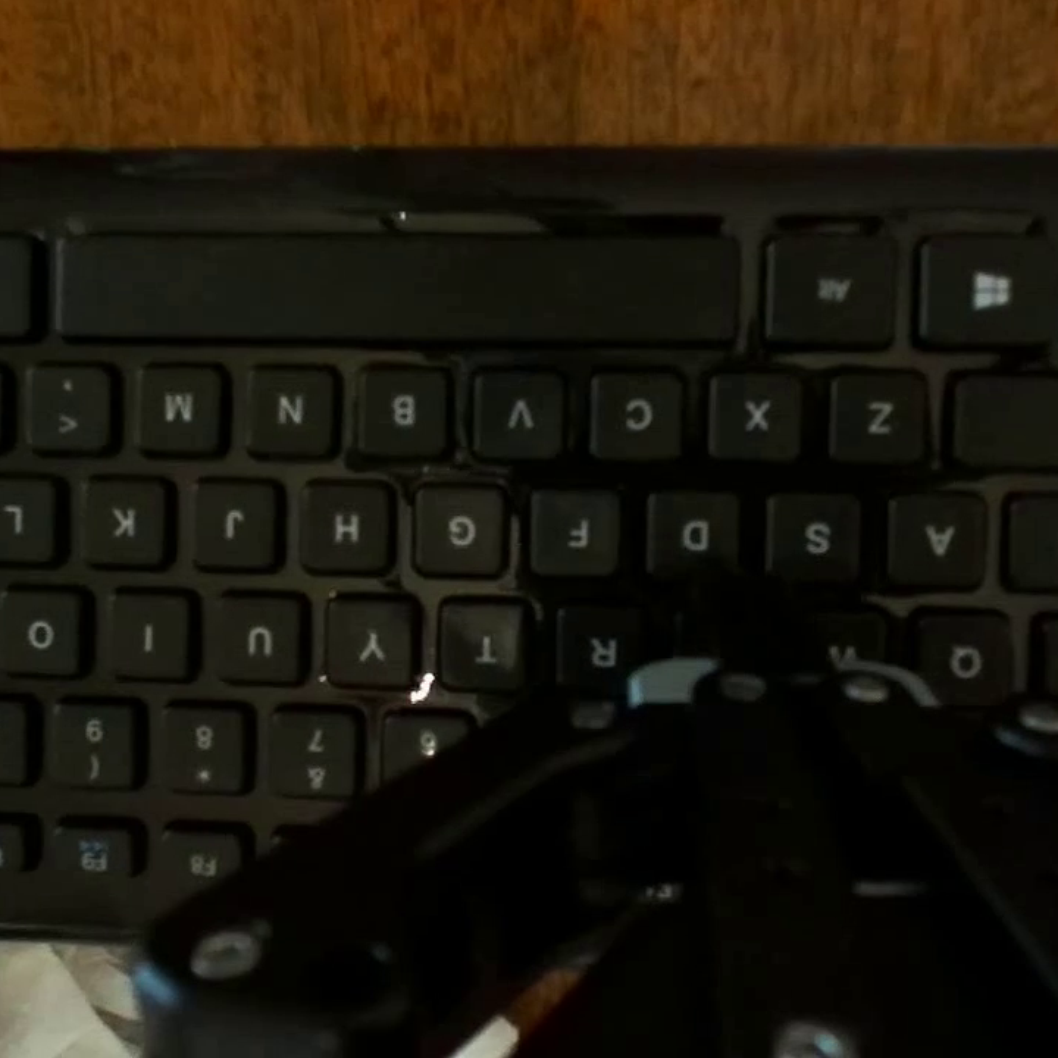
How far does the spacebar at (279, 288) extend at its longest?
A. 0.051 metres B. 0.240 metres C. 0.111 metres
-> C
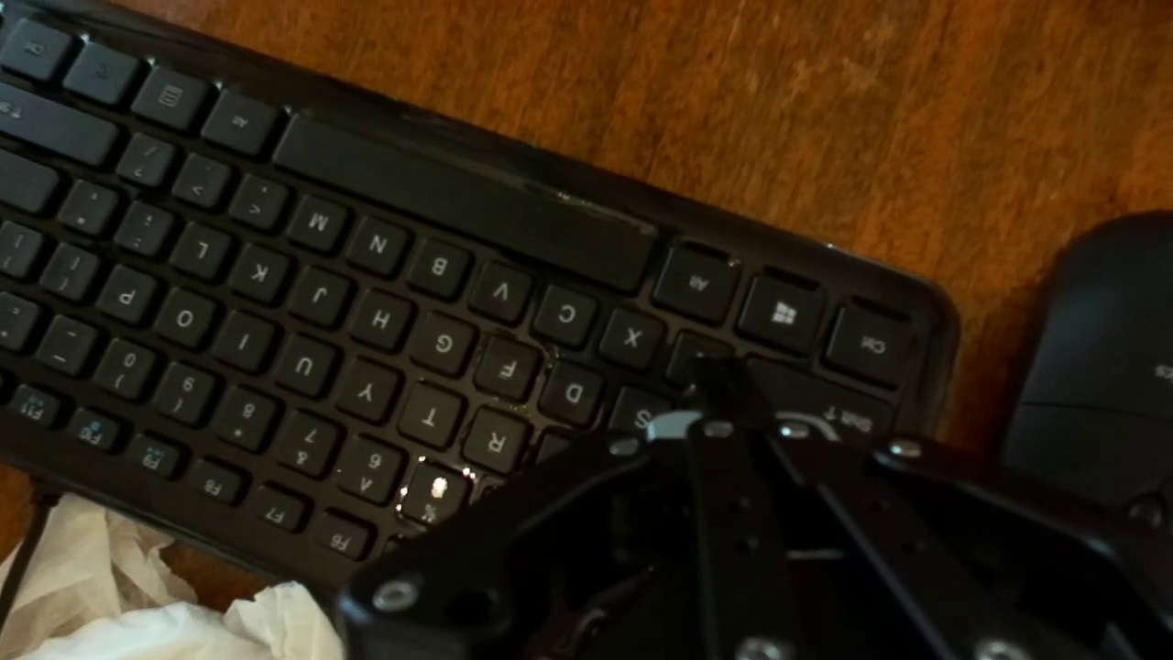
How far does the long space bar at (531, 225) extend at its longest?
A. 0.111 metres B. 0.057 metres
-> A
